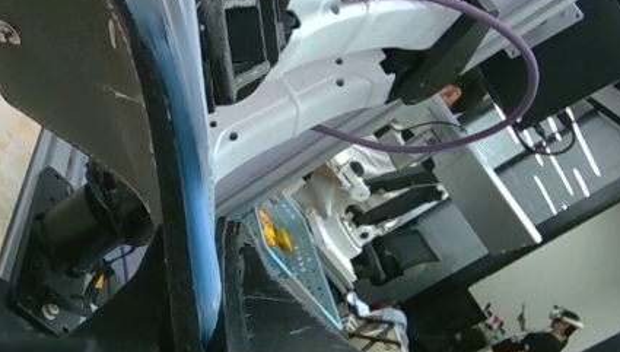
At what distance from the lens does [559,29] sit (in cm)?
99.8

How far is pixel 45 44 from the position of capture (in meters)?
0.12

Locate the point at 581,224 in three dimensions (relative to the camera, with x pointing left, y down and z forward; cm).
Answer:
(-185.9, 33.0, 476.1)

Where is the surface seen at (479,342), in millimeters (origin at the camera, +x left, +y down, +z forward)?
(-1091, 1098, 4441)

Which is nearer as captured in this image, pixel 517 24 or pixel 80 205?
pixel 80 205

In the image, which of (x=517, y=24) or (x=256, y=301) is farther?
(x=517, y=24)

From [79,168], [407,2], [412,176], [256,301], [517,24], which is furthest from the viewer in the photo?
[412,176]

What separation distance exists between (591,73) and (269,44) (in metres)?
0.88

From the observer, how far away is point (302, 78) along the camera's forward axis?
0.51 m

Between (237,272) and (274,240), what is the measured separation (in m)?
1.01

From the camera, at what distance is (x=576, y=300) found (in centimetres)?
463.7

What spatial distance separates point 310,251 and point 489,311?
377.4cm

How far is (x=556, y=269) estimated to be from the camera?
4692 mm

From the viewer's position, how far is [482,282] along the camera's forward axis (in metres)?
4.67

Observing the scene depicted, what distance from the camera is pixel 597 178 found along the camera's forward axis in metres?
4.98

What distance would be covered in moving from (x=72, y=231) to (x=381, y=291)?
402.7 centimetres

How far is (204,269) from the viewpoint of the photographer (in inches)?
3.98

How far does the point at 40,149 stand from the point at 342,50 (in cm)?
34.6

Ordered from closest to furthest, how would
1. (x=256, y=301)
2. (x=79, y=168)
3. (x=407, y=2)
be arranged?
(x=256, y=301) < (x=407, y=2) < (x=79, y=168)

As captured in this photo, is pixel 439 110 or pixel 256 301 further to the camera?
pixel 439 110

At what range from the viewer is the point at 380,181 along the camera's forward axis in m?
1.48

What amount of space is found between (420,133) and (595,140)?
14.674ft

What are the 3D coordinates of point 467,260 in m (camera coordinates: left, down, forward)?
(-1.023, 0.561, 4.451)
